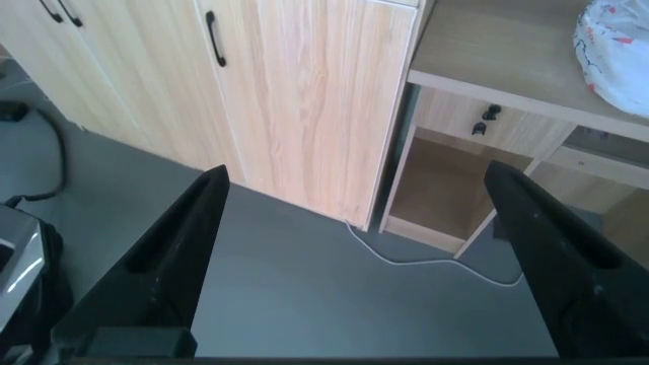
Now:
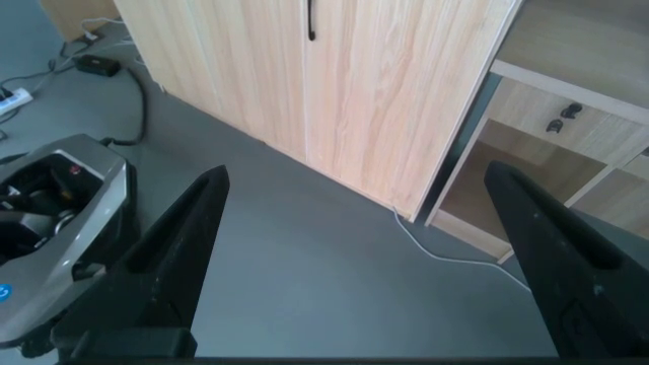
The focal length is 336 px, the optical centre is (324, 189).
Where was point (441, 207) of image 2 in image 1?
[391, 213]
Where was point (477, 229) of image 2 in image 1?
[428, 230]
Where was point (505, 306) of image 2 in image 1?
[466, 301]
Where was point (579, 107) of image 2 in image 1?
[498, 109]
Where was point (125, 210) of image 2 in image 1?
[45, 278]
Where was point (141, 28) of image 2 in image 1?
[37, 68]
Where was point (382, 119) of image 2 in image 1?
[313, 137]
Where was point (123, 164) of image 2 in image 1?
[36, 226]
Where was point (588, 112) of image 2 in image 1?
[507, 112]
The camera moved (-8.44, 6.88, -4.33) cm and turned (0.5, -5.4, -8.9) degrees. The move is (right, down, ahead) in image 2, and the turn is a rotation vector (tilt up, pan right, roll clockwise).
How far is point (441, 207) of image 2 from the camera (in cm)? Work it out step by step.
In image 1: (391, 213)
Lens distortion: small
Corrected for the turn = (391, 213) rotated by (-0.5, 5.4, 8.9) degrees = (420, 229)
Disparity in y = 229 − 207 = 22 px
Pixels from centre = 229 − 189 = 40 px
Depth = (focal length × move down − pixels from centre × move ahead) / disparity = (336 × 6.88 − 40 × (-4.33)) / 22 = (2311.68 − (-173.2)) / 22 = 2484.88 / 22 = 112.9 cm
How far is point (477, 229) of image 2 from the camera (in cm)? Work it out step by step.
In image 1: (428, 230)
Lens distortion: small
Corrected for the turn = (428, 230) rotated by (-0.5, 5.4, 8.9) degrees = (456, 253)
Disparity in y = 253 − 229 = 24 px
Pixels from centre = 253 − 189 = 64 px
Depth = (focal length × move down − pixels from centre × move ahead) / disparity = (336 × 6.88 − 64 × (-4.33)) / 24 = (2311.68 − (-277.12)) / 24 = 2588.8 / 24 = 107.9 cm
